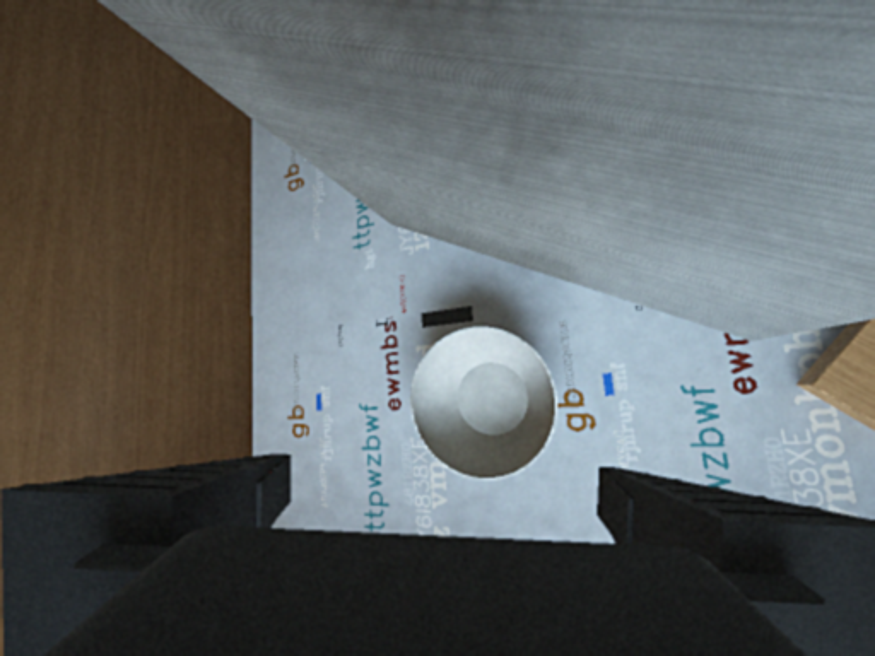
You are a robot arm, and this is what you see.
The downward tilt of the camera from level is 68°.
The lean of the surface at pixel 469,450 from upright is 37°.
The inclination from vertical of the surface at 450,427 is 40°.
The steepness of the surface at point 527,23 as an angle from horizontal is 90°.
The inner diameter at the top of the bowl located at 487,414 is 0.107 metres.
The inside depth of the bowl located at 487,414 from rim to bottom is 0.041 metres.
